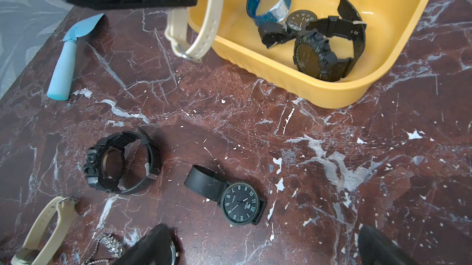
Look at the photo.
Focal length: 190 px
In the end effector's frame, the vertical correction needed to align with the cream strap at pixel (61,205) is 10.6 cm down.
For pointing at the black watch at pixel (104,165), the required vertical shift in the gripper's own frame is down.
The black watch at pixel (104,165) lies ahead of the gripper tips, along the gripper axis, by 11.7 cm.
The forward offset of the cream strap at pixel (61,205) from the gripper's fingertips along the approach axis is 10.8 cm.
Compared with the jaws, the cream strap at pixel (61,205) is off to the left.
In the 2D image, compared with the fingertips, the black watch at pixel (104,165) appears higher.
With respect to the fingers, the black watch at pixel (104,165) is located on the left.
